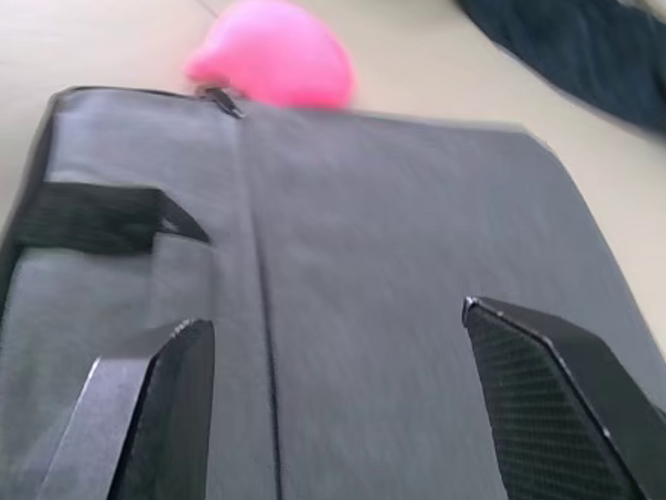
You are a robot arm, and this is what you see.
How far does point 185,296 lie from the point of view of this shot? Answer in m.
0.219 metres.
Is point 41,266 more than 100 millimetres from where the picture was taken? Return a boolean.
True
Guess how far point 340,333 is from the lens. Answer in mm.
235 millimetres.
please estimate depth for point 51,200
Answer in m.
0.234 metres.
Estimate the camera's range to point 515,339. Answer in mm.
84 millimetres.
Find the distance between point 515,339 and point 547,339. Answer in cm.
0.7 centimetres.
